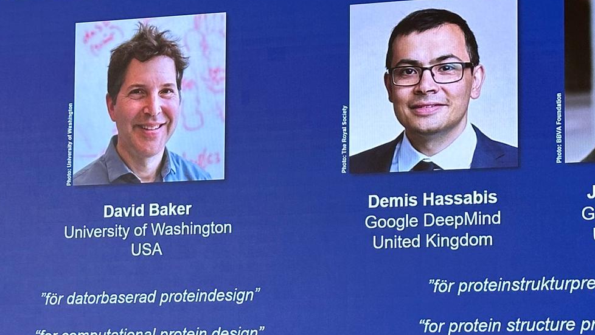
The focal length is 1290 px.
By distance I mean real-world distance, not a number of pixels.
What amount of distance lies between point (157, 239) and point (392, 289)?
3.10 feet

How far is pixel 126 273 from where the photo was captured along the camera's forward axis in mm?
4985

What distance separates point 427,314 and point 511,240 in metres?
0.40

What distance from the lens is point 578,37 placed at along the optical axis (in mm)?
4616

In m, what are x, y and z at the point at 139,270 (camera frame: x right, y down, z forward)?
(-0.61, 0.39, 4.97)

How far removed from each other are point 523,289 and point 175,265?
4.35 ft

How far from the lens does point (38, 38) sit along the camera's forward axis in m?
5.23

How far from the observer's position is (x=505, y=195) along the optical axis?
4600 mm

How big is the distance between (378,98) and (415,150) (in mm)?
241

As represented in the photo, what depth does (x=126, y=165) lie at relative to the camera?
16.6 feet

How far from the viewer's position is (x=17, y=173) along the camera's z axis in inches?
203

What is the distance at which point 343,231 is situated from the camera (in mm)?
4762

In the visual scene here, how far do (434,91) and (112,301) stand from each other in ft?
4.81

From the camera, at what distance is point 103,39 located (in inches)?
203

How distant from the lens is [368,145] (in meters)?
4.78

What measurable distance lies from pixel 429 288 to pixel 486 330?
10.0 inches

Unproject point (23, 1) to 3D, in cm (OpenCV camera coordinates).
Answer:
(-111, -67, 527)

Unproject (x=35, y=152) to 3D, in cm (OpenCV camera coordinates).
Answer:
(-104, -6, 515)
